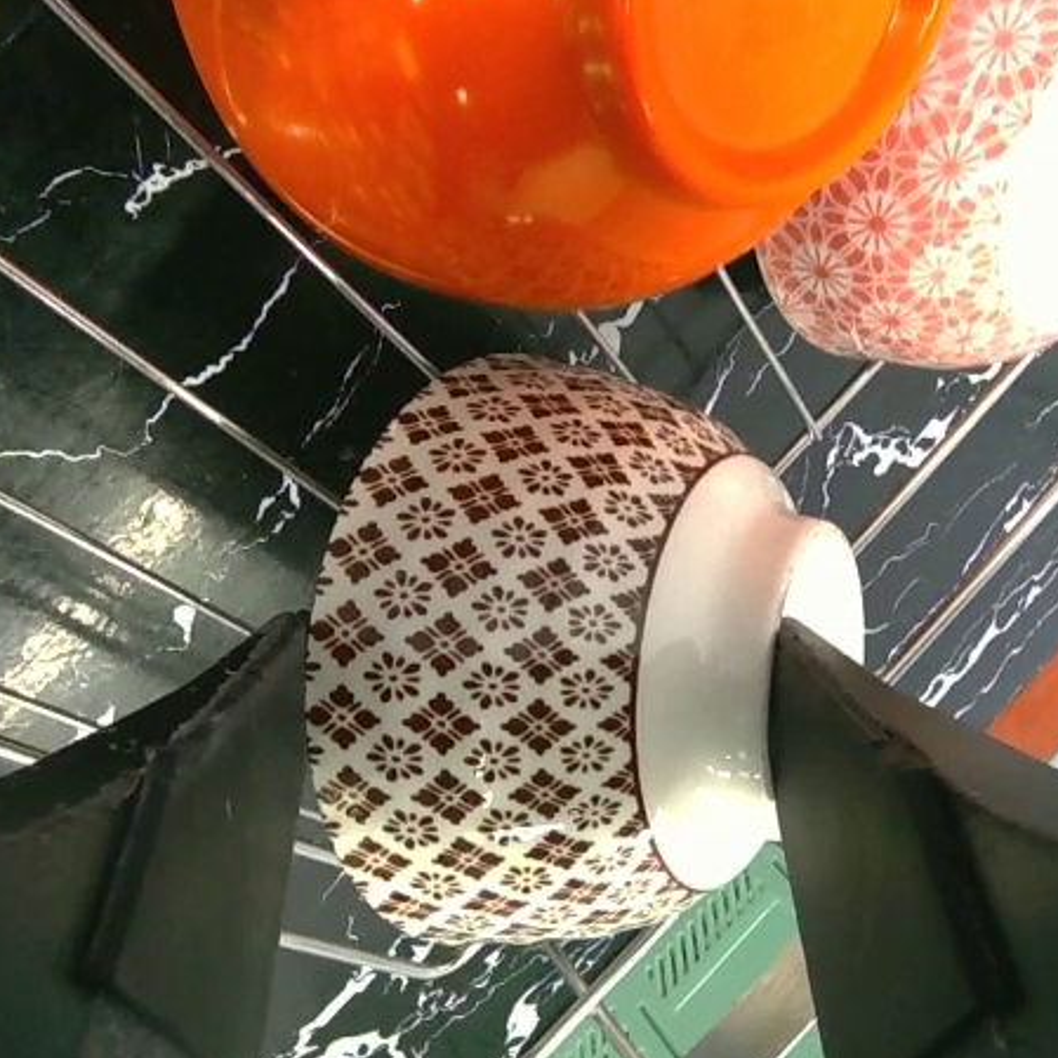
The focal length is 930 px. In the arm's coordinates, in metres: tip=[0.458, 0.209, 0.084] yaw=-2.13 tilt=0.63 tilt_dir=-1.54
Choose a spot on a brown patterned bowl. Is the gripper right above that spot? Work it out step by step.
Brown patterned bowl: pixel (566, 569)
Where the gripper would land: (540, 634)
Offset right in the picture: about -0.001 m
Offset up in the picture: about 0.019 m
Picture right, in the arm's axes = (cos(yaw), sin(yaw)) = (cos(-2.13), sin(-2.13)) = (-0.531, -0.848)
Picture up, in the arm's axes = (-sin(yaw), cos(yaw)) = (0.848, -0.531)
Move = offset right * picture right + offset up * picture up = -0.001 * (-0.531, -0.848) + 0.019 * (0.848, -0.531) = (0.017, -0.009) m
Target = tip + move = (0.458, 0.209) + (0.017, -0.009) = (0.475, 0.200) m
Distance to move = sqrt(0.017^2 + (-0.009)^2) = 0.019 m
Lined up (within 0.02 m)? 0.019 < 0.02, so yes
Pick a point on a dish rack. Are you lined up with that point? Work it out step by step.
Dish rack: pixel (592, 1021)
Where the gripper would land: (540, 634)
Offset right in the picture: about 0.067 m
Offset up in the picture: about -0.282 m
Picture right, in the arm's axes = (cos(yaw), sin(yaw)) = (cos(-2.13), sin(-2.13)) = (-0.531, -0.848)
Picture up, in the arm's axes = (-sin(yaw), cos(yaw)) = (0.848, -0.531)
Move = offset right * picture right + offset up * picture up = 0.067 * (-0.531, -0.848) + (-0.282) * (0.848, -0.531) = (-0.275, 0.093) m
Target = tip + move = (0.458, 0.209) + (-0.275, 0.093) = (0.183, 0.302) m
Distance to move = sqrt((-0.275)^2 + 0.093^2) = 0.290 m
Lined up (within 0.02 m)? 0.290 >= 0.02, so no
